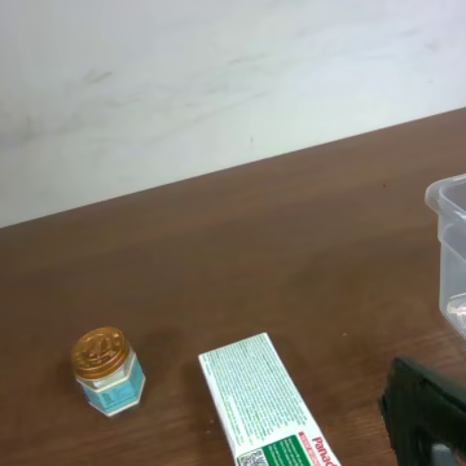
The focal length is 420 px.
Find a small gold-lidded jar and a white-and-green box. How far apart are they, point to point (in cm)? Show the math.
Small gold-lidded jar: pixel (105, 369), depth ≈ 27.7 cm
White-and-green box: pixel (268, 404), depth ≈ 24.2 cm
Difference in the image plane ≈ 10.1 cm
Depth difference = 27.7 − 24.2 = 3.5 cm
Straight-line distance = √(difference in the image plane² + depth difference²) = √(10.1² + 3.5²) = 10.7 cm
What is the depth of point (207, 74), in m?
0.552
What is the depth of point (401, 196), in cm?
45.3
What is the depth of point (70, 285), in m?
0.459
